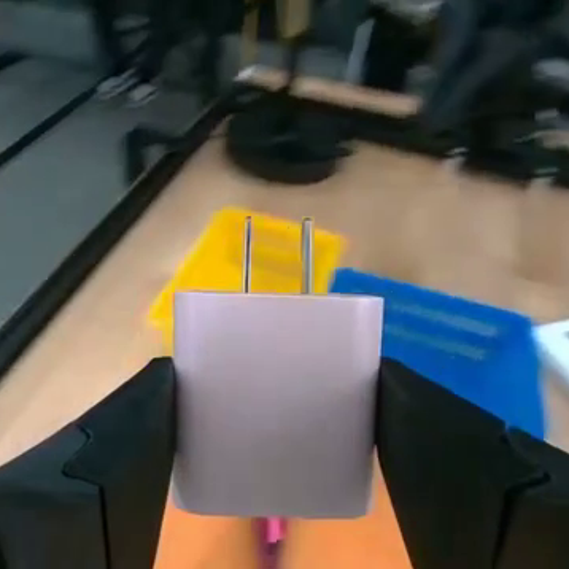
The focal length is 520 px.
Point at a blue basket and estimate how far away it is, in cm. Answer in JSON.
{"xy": [464, 342], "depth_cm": 41.4}
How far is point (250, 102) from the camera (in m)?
0.730
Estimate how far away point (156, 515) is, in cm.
6.5
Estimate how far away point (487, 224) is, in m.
0.574
